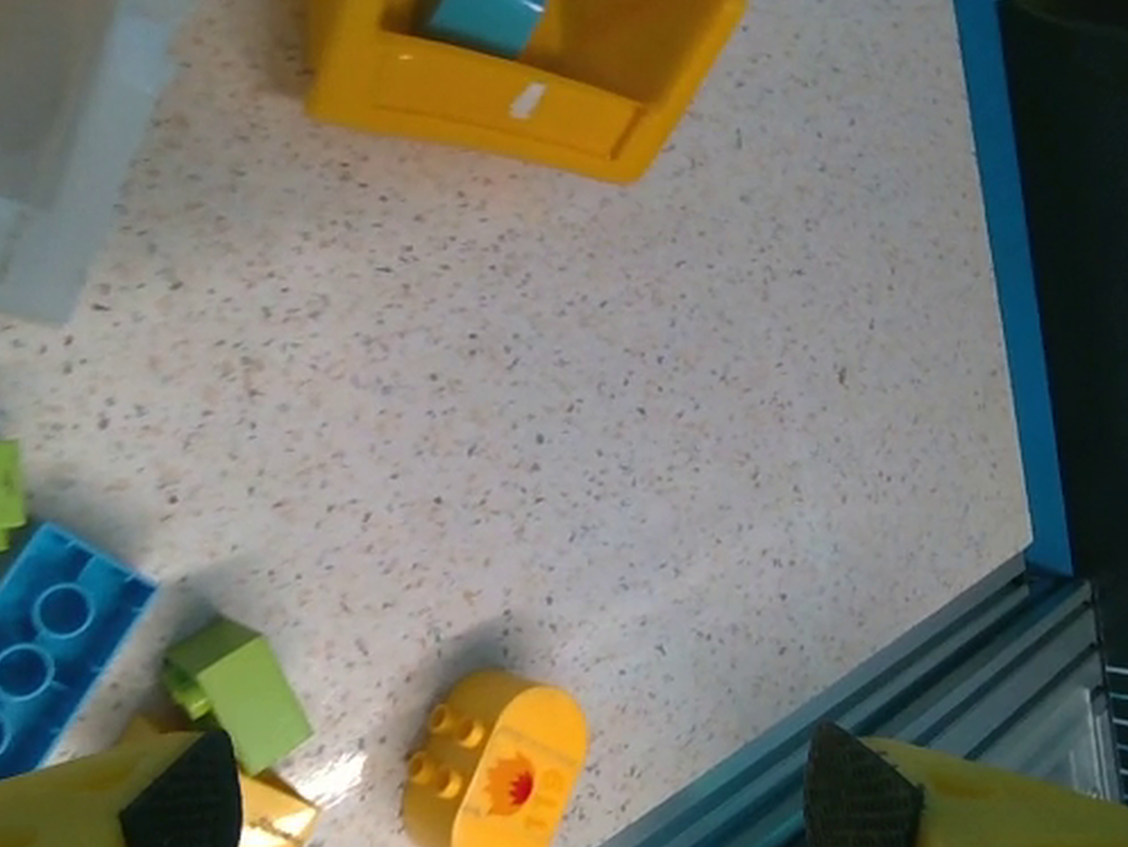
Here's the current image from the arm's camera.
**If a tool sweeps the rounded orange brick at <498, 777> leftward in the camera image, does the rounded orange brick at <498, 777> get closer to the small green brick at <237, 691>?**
yes

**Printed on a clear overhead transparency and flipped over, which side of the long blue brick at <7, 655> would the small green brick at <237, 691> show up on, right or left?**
left

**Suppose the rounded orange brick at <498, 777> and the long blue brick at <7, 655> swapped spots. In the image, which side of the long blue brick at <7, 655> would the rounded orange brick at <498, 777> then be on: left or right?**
left

